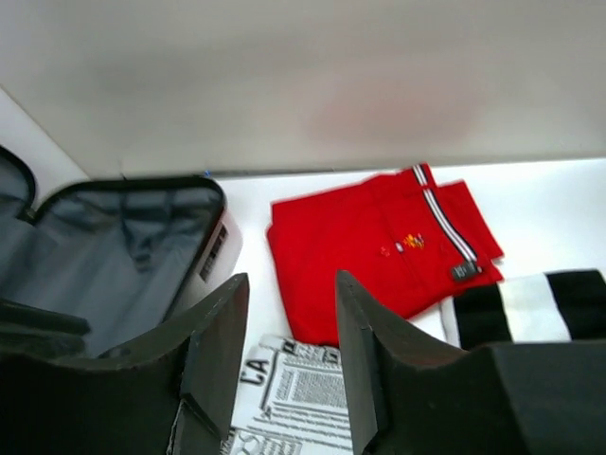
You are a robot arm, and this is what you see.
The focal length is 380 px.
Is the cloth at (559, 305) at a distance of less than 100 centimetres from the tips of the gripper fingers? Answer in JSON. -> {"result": true}
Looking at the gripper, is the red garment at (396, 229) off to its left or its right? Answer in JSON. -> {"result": "right"}
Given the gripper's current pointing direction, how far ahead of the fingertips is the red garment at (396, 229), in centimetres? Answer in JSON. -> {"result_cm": 28.4}
